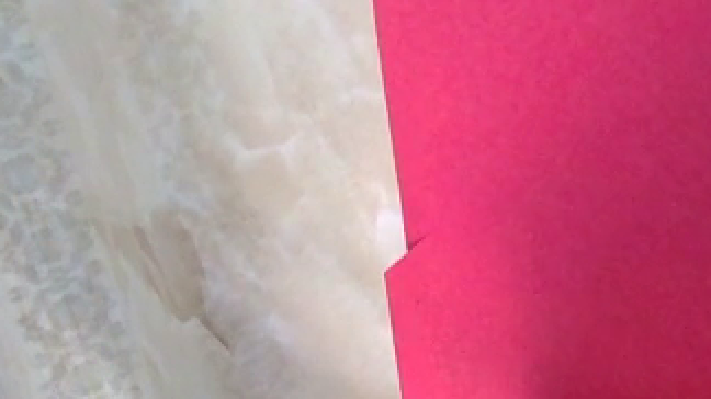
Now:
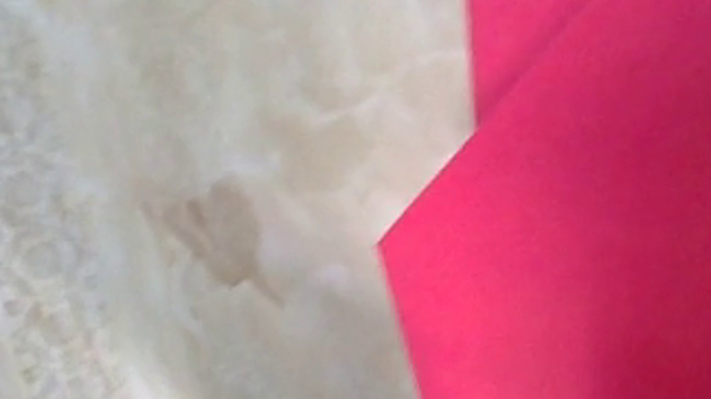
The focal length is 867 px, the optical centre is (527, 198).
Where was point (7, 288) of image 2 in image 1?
out of view
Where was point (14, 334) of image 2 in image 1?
[11, 327]
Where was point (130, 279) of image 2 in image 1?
[94, 295]
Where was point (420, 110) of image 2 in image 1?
[345, 155]
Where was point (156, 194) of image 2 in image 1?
[105, 212]
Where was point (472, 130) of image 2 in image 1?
[398, 188]
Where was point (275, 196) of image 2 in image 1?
[211, 231]
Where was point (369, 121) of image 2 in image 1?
[295, 161]
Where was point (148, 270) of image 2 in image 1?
[107, 289]
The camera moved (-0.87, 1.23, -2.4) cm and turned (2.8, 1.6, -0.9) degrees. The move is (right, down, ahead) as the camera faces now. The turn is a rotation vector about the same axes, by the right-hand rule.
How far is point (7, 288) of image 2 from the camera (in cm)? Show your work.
Same point in image 1: out of view, so can't triangulate
Depth by eye: about 41.9 cm
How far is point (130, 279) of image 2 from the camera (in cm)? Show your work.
Same point in image 1: (94, 295)
Lens distortion: small
Without the rotation = (94, 295) rotated by (-2.8, -1.6, 0.9) degrees = (58, 333)
Parallax in x = 58 - 130 = -72 px
Pixels from centre = 58 - 527 = -469 px
Depth = (focal length * move right - pixels from centre * move ahead) / parallax = (867 * (-0.87) - (-469) * (-2.4)) / (-72) = (-754.29 - 1125.6) / (-72) = -1879.89 / (-72) = 26.1 cm
